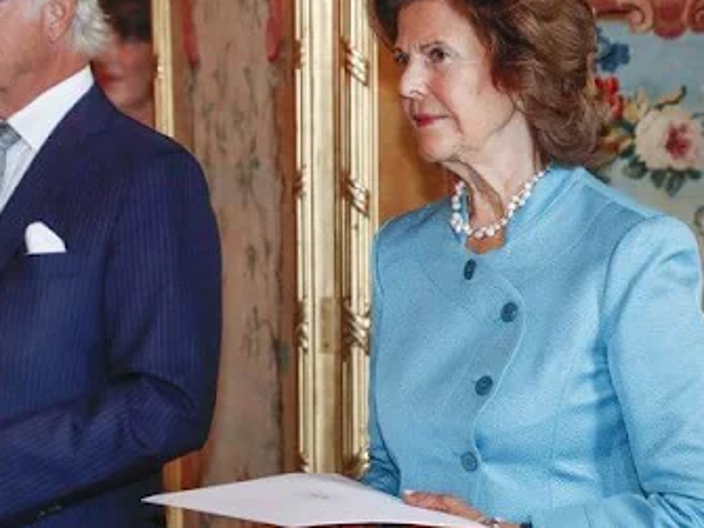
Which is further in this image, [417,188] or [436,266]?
[417,188]

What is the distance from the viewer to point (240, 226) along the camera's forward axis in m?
3.89

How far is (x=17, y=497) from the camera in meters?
2.69

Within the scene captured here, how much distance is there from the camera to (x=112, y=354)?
2.75m

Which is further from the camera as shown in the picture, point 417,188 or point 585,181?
point 417,188

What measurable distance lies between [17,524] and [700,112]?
4.59ft

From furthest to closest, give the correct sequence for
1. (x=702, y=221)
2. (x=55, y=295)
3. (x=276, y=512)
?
(x=702, y=221)
(x=55, y=295)
(x=276, y=512)

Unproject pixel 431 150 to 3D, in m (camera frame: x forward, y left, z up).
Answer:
(2.34, -0.09, 0.13)

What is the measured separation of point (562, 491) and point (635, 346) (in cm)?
18

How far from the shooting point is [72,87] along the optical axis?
2.94 m

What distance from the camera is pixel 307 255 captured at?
3.69m

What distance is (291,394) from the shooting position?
3.78m

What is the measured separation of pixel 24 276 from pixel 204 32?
4.18 feet

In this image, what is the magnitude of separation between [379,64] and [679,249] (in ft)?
4.86

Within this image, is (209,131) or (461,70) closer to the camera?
(461,70)

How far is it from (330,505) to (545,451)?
0.77ft

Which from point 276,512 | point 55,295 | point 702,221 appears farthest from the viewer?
point 702,221

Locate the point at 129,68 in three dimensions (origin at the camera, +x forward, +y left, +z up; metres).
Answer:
(5.00, 0.53, 0.46)

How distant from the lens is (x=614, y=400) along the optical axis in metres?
2.25

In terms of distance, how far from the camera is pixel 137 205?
278 centimetres

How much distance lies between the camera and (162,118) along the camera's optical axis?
4025 millimetres

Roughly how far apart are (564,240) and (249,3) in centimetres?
168

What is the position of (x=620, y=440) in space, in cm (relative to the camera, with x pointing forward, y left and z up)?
(226, -29, -19)
